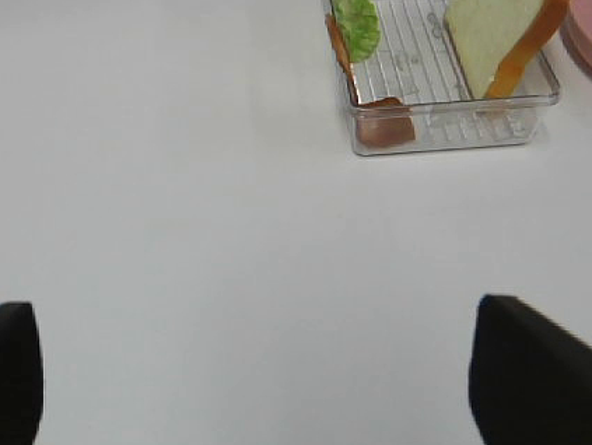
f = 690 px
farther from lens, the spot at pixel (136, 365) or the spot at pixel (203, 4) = The spot at pixel (203, 4).
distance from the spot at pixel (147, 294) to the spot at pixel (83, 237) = 62mm.
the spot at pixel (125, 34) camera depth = 547mm.
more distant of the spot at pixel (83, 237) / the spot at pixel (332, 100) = The spot at pixel (332, 100).
